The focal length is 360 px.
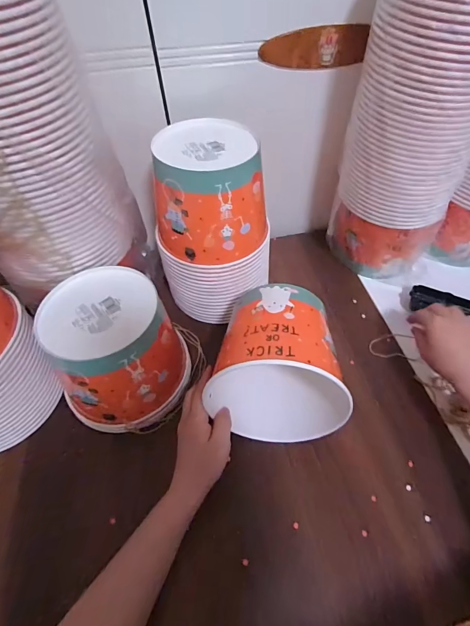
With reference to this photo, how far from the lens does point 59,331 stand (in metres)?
0.406

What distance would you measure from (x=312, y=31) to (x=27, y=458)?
63.7 cm

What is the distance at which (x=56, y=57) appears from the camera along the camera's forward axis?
309mm

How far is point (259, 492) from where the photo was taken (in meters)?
0.437

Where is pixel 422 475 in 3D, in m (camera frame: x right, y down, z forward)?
(0.226, 0.192, 0.443)

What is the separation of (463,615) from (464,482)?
0.405 feet

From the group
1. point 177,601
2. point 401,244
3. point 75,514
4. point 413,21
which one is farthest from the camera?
point 401,244

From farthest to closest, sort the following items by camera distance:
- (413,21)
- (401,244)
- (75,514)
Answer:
(401,244) > (75,514) > (413,21)

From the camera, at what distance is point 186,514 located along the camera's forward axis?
0.404 m

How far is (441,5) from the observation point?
0.981 feet

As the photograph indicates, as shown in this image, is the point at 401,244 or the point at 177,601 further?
the point at 401,244

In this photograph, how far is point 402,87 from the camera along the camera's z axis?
36.6 cm

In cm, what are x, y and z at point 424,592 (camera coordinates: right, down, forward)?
(19.3, 28.0, 38.6)

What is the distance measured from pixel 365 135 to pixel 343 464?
0.410 meters

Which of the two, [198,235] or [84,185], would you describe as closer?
[84,185]

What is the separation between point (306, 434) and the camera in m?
0.451

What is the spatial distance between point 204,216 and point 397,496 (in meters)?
0.397

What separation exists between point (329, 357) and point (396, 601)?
24.6 cm

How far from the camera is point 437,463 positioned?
0.449 metres

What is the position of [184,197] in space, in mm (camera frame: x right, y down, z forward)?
(-57, -135, 412)

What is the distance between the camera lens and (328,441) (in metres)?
0.467

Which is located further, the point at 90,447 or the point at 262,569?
the point at 90,447

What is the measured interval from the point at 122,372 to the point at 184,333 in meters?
0.154
